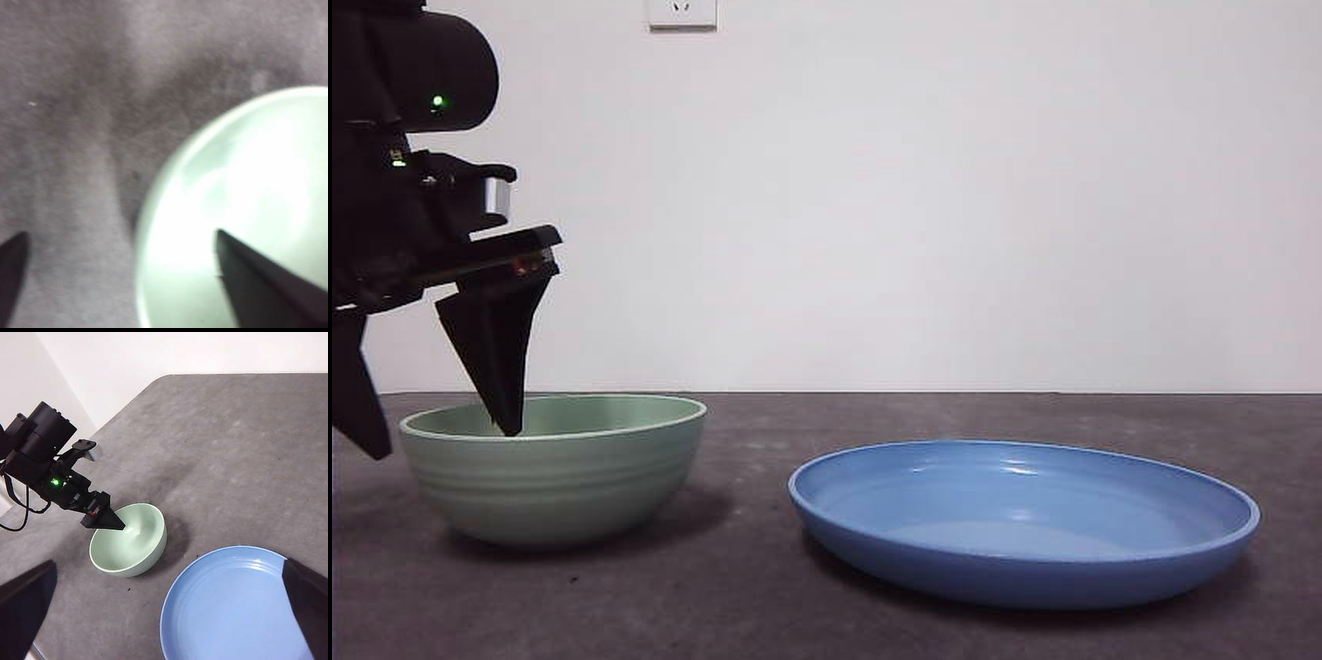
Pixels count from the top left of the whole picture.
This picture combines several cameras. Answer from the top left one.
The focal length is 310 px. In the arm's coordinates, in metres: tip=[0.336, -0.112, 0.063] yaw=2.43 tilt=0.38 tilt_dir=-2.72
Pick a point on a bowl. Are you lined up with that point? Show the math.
Bowl: pixel (254, 198)
Where the gripper would land: (125, 238)
Offset right in the image ≈ 0.080 m
Offset up in the image ≈ 0.010 m
Image right, in the arm's axes = (cos(yaw), sin(yaw)) = (cos(2.43), sin(2.43)) = (-0.757, 0.653)
Image up, in the arm's axes = (-sin(yaw), cos(yaw)) = (-0.653, -0.757)
Move = offset right · image right + offset up · image up = 0.080 · (-0.757, 0.653) + 0.010 · (-0.653, -0.757) = (-0.067, 0.045) m
New position = tip + move = (0.336, -0.112) + (-0.067, 0.045) = (0.269, -0.067) m
Length of the move = √((-0.067)² + 0.045²) = 0.081 m
Lined up (within 0.02 m)? 0.081 ≥ 0.02, so no
